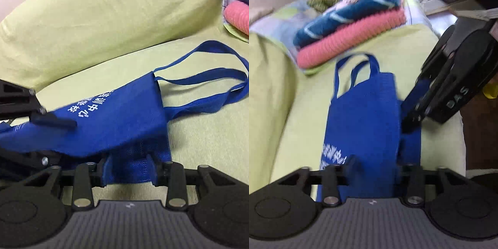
Need the closer of the yellow-green sofa cushion at (231,151) and pixel (65,129) to the camera.
The yellow-green sofa cushion at (231,151).
Between the yellow-green sofa cushion at (231,151) and the blue shopping bag at (116,121), how far is it?
12.3 cm.
How far does the blue shopping bag at (116,121) lie from the point of view of this shot?
16.5 cm.
Between pixel (176,101) and pixel (23,74), which is at greater depth?
Pixel (23,74).
